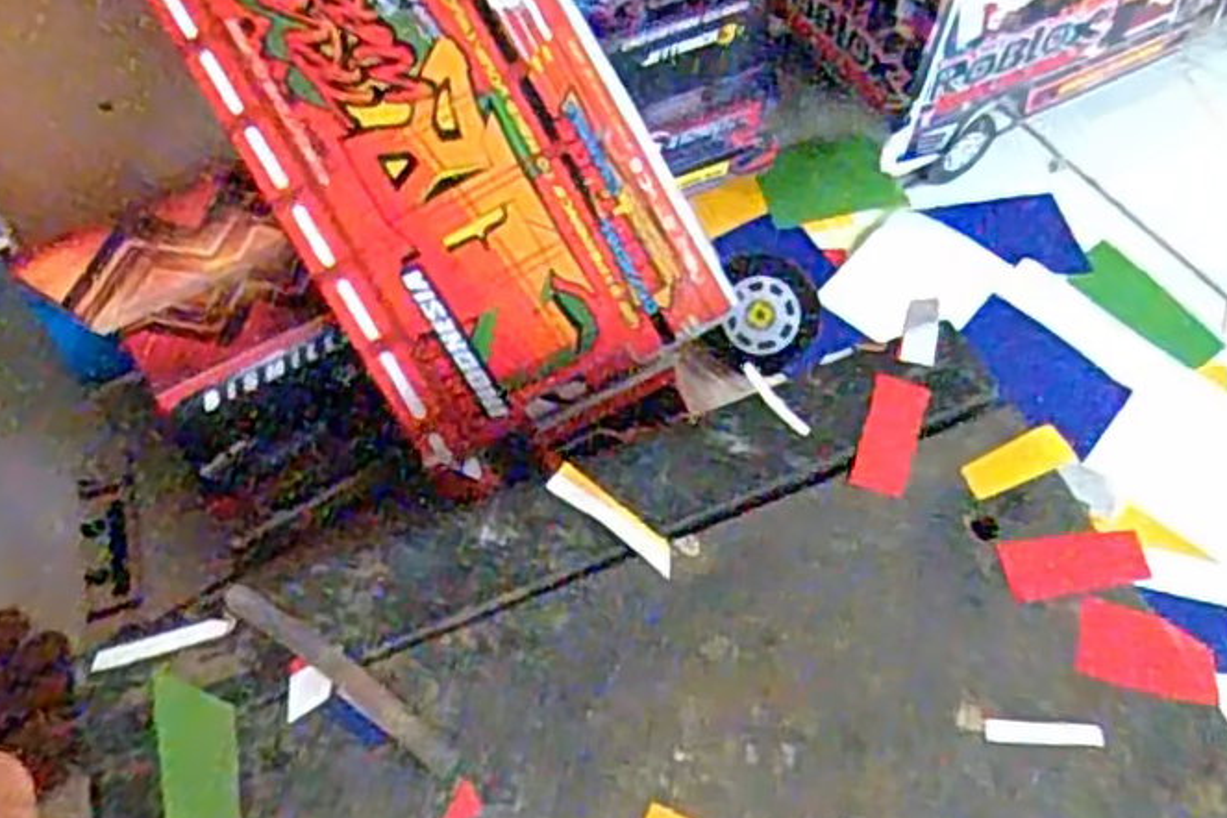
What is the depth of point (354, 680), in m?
0.31
